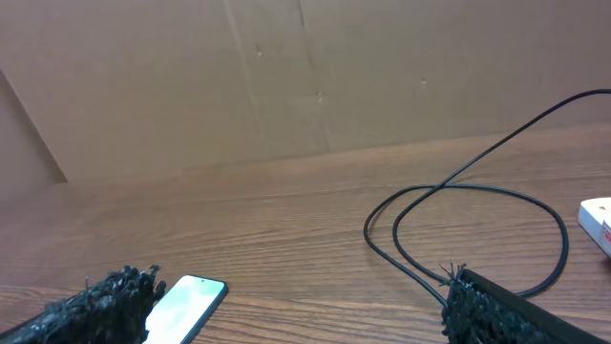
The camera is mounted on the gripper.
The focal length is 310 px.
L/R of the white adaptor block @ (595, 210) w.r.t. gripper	right
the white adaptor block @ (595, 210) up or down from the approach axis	down
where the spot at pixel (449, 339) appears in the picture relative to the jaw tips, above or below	below
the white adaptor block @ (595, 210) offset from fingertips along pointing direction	18.8 cm
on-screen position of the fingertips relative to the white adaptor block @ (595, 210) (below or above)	below
